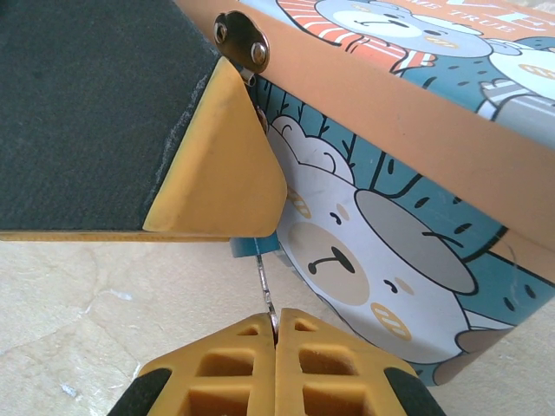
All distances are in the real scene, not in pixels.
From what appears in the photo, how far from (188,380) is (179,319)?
0.11 m

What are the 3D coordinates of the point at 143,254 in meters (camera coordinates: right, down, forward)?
(-0.075, 0.026, 0.188)

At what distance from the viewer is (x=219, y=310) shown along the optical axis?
0.536 feet

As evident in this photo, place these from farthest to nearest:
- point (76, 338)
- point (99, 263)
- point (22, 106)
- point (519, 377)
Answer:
point (99, 263) > point (76, 338) > point (519, 377) > point (22, 106)

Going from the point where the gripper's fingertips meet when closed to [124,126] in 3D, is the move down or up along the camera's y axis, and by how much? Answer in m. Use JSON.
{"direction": "up", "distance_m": 0.049}

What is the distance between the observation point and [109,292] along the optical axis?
7.06 inches

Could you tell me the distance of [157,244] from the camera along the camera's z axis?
0.622 ft

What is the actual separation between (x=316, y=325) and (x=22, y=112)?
7.2cm

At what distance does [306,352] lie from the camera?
7.2 centimetres

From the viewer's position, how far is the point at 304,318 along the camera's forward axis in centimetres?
8.6

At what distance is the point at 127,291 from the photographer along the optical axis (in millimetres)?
178

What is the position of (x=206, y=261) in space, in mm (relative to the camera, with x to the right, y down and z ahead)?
(-38, 29, 178)

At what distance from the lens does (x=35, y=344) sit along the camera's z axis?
0.562 ft

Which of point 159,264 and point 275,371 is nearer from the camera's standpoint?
point 275,371

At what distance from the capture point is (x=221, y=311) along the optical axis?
0.16m

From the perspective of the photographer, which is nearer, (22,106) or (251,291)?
(22,106)

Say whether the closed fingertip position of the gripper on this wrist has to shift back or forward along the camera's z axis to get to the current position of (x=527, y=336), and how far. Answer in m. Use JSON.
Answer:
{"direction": "forward", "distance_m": 0.042}

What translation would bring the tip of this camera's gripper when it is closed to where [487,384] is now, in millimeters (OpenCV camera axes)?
(80, 33, 36)

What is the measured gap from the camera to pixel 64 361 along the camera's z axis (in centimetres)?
16.4

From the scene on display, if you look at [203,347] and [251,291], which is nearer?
[203,347]

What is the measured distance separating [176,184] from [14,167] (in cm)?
2.6

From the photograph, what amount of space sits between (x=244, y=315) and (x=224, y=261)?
0.101 ft

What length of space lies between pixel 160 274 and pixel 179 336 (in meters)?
0.04

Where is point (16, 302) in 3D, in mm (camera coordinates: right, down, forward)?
(-146, 53, 186)

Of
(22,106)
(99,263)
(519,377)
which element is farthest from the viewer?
(99,263)

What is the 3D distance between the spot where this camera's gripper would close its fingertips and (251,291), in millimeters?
73

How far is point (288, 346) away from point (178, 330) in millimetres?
107
